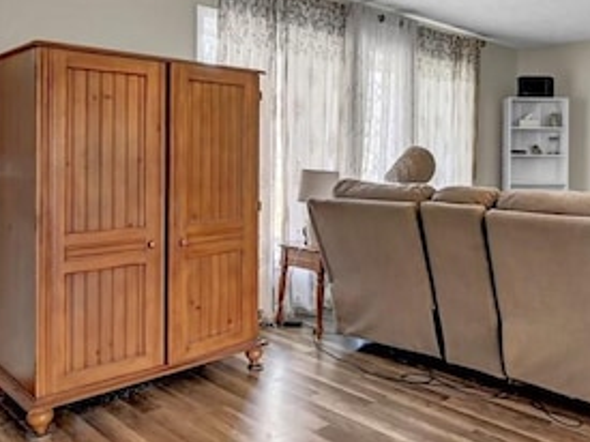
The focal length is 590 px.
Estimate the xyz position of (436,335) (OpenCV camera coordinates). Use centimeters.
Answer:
(78, 60, 321)

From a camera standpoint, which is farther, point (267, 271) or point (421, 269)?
point (267, 271)

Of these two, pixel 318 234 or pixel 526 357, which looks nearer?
pixel 526 357

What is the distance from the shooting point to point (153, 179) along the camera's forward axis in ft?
9.56

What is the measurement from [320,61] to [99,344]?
2592mm

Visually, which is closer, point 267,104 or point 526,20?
point 267,104

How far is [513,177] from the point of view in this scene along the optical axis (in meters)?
6.26

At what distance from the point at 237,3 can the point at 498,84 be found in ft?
11.7

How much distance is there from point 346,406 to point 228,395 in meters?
0.59

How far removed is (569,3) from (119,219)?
384 cm

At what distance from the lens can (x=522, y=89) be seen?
608cm

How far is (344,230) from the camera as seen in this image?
341cm

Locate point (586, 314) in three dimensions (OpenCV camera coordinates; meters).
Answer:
(1.28, 0.40, 2.50)

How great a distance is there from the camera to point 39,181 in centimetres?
262

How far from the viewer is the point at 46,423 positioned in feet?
8.88

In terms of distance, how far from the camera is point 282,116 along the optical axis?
13.7ft

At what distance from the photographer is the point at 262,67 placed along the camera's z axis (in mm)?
4040

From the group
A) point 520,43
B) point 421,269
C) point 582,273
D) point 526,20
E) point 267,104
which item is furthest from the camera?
point 520,43

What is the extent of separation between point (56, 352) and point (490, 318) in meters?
1.98

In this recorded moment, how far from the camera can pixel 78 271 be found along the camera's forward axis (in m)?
2.74

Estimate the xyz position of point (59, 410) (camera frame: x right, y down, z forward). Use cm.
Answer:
(-104, 84, 295)

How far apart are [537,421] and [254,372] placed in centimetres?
148

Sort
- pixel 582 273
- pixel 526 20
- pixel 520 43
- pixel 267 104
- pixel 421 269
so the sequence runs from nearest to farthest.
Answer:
pixel 582 273 < pixel 421 269 < pixel 267 104 < pixel 526 20 < pixel 520 43
